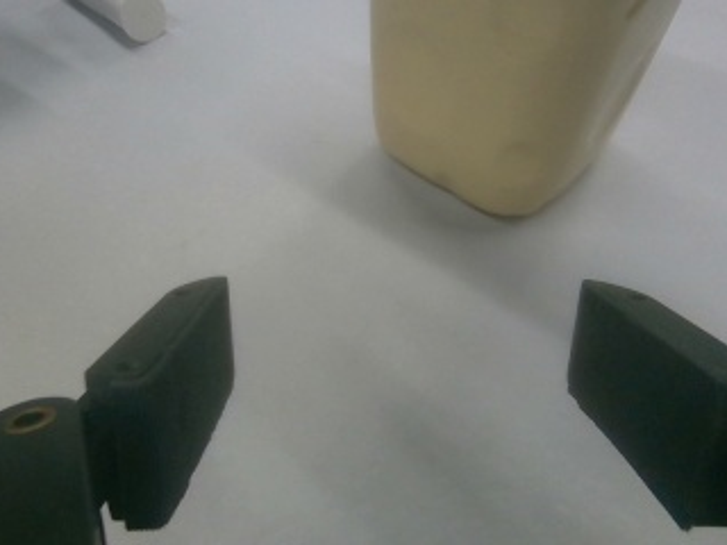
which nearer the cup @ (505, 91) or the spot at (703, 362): the spot at (703, 362)
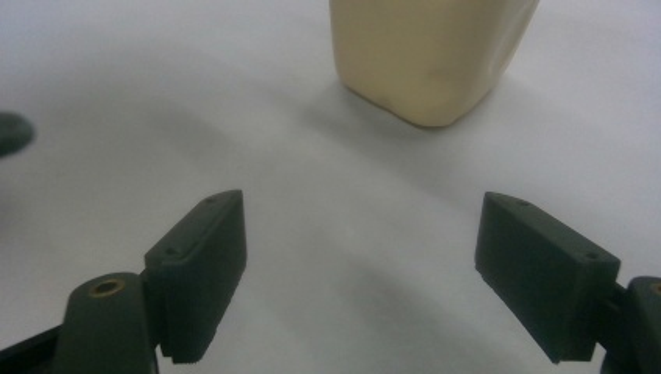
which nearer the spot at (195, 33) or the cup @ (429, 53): the cup @ (429, 53)
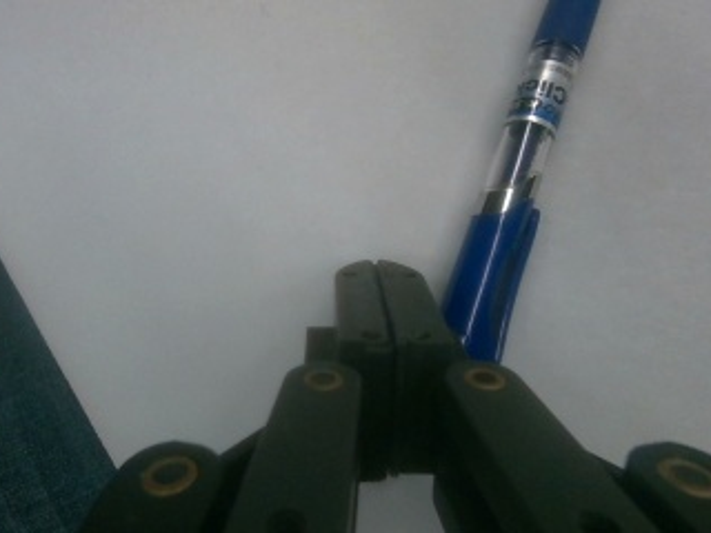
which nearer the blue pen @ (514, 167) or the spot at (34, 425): the blue pen @ (514, 167)
